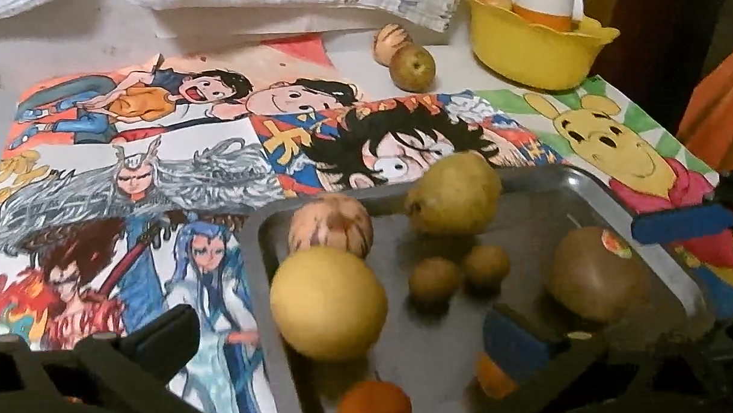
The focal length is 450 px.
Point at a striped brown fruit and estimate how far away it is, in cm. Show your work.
Position in the image: (332, 232)
Endpoints: (289, 222), (373, 227)
Apparent size = √((373 − 289)² + (227 − 222)²) = 84 px
Physical size ≈ 4.9 cm
Depth = focal length × physical size / apparent size = 450 × 4.9 / 84 = 26.2 cm
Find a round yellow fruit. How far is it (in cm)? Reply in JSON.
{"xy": [329, 304], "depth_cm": 19.9}
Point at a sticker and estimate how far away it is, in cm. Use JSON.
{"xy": [617, 243], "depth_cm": 23.2}
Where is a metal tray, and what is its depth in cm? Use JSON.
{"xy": [656, 241], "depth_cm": 19.2}
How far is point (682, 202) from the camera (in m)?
0.376
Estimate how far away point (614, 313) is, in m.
0.227
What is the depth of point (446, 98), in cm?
48.3
